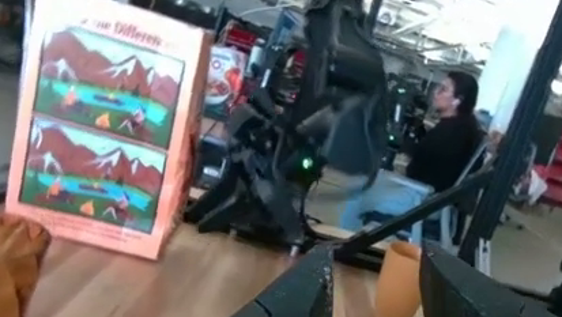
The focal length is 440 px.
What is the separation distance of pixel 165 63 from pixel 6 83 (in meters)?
5.27

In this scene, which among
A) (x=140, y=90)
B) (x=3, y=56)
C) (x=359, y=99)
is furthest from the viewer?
(x=3, y=56)

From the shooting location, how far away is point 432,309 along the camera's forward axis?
0.09m

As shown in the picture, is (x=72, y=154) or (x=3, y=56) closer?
(x=72, y=154)

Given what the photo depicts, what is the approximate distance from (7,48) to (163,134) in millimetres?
6108

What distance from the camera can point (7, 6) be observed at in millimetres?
5490

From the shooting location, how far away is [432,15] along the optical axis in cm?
514.3

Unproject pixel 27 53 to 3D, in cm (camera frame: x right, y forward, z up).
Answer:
(-29.2, 56.8, 12.1)

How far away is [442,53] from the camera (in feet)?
16.73

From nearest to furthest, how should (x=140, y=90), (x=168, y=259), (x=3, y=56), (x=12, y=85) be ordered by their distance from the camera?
1. (x=140, y=90)
2. (x=168, y=259)
3. (x=12, y=85)
4. (x=3, y=56)

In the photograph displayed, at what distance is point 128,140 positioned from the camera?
569 millimetres

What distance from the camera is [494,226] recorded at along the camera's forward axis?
0.73 metres

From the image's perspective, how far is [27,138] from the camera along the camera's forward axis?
585 mm

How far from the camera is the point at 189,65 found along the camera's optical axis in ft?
1.75

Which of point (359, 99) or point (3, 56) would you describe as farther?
point (3, 56)

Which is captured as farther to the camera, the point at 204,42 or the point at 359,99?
the point at 204,42

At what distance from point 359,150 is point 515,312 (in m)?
0.38

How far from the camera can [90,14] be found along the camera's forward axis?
0.55 metres

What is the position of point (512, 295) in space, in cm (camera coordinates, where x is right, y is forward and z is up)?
(4.1, 7.1, -2.4)

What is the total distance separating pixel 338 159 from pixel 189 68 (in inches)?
8.34

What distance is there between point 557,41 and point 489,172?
0.23m

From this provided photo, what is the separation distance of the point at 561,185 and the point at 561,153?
0.38 m

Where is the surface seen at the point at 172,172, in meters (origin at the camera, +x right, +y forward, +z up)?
(-0.132, 0.570, -0.018)
